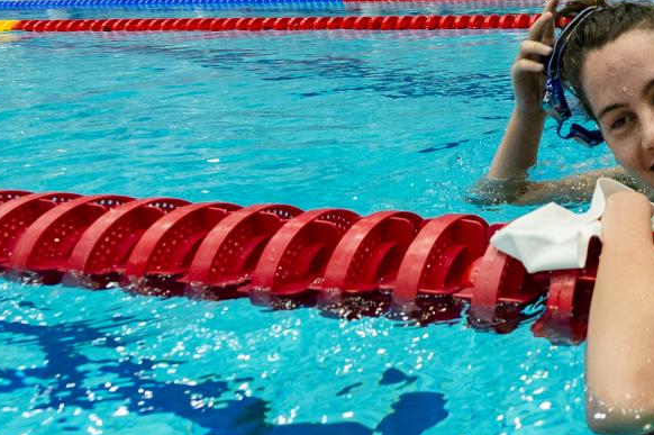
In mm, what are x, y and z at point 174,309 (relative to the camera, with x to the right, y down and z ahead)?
(-509, 307, 2958)

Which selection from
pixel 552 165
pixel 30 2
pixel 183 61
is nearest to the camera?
pixel 552 165

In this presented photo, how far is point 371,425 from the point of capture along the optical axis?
7.52 feet

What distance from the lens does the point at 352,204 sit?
15.0ft

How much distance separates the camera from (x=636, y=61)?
5.50 feet

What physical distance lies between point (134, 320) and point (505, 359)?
1251 millimetres

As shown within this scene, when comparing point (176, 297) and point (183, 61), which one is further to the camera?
point (183, 61)

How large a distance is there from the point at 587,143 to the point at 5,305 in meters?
2.13

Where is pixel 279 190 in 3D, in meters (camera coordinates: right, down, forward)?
(-0.26, -0.15, 4.85)

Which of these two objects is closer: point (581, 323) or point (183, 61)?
point (581, 323)

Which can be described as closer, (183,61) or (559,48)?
(559,48)

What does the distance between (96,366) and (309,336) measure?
662 mm

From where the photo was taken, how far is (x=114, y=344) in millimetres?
2833

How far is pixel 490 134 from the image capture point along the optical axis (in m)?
5.75

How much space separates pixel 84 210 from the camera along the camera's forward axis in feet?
11.9

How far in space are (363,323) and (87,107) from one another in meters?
5.48

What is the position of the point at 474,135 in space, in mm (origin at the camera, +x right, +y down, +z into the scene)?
(976, -543, 5748)

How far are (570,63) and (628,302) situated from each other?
0.70m

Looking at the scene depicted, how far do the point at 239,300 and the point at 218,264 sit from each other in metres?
0.17

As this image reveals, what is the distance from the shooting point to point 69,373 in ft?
8.86

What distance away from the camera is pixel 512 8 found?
13459mm

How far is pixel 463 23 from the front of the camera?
1115 centimetres

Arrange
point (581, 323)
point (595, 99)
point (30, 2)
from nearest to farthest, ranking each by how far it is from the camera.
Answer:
point (595, 99)
point (581, 323)
point (30, 2)
